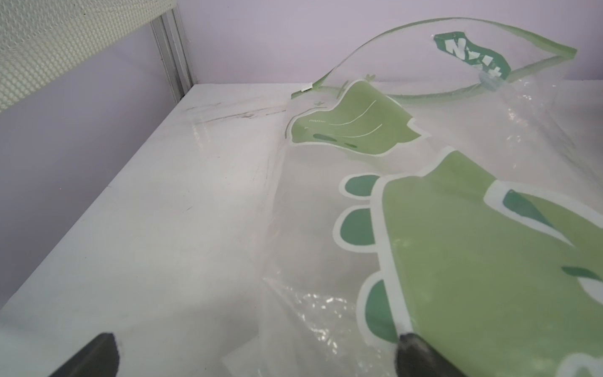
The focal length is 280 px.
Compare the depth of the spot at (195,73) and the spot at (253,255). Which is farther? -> spot at (195,73)
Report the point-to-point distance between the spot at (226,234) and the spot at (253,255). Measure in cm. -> 3.3
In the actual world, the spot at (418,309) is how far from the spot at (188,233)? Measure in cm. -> 19.4
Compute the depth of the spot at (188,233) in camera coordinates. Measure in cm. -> 23.7
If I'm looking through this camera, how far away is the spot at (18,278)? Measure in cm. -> 21.8
